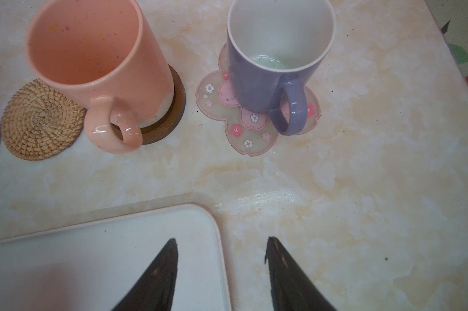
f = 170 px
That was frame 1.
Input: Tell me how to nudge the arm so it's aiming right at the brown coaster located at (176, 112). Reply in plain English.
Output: 55mm left and 31mm up, then it's aligned.
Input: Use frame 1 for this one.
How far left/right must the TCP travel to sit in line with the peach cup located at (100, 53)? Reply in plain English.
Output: About 129mm left.
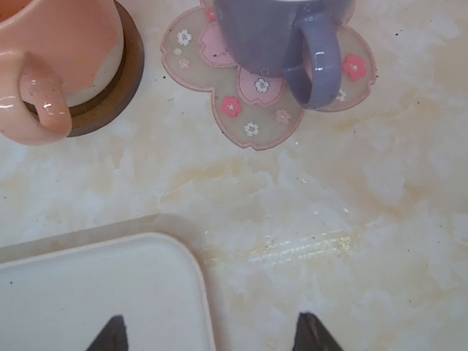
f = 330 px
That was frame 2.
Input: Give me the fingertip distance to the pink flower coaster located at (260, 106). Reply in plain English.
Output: About 164mm.
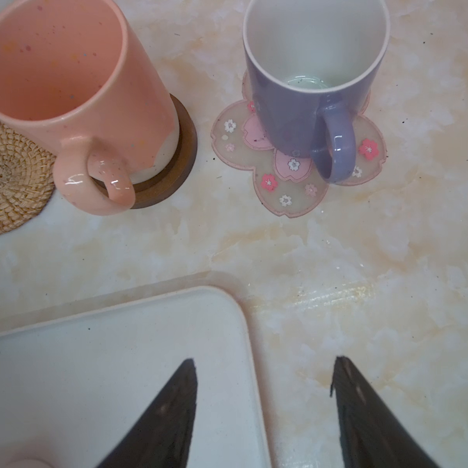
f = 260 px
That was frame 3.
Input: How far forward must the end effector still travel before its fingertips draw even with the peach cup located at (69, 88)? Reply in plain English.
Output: 159mm or so.
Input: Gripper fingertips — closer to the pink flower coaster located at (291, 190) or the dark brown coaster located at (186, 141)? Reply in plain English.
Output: Pretty sure it's the pink flower coaster.
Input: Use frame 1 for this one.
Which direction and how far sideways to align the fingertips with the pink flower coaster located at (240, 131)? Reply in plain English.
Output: For the pink flower coaster located at (240, 131): 23mm right.
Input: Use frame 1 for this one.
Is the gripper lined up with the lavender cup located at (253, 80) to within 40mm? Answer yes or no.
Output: no
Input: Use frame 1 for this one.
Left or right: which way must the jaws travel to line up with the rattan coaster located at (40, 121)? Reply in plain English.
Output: Looks like left.
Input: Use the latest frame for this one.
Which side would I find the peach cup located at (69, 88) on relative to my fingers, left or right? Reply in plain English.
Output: Pretty sure it's left.
